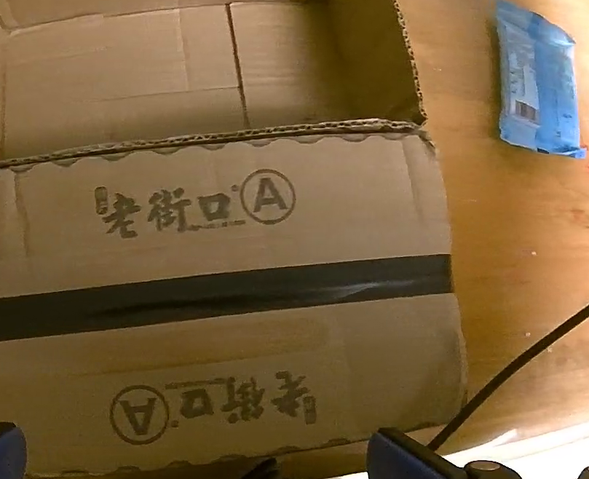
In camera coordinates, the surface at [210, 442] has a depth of 19.4 centimetres.
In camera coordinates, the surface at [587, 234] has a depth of 35.9 centimetres.
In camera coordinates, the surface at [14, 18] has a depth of 28.4 centimetres.
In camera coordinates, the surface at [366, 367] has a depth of 21.5 centimetres.
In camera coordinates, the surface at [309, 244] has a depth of 21.9 centimetres.
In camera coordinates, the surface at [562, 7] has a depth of 41.1 centimetres.
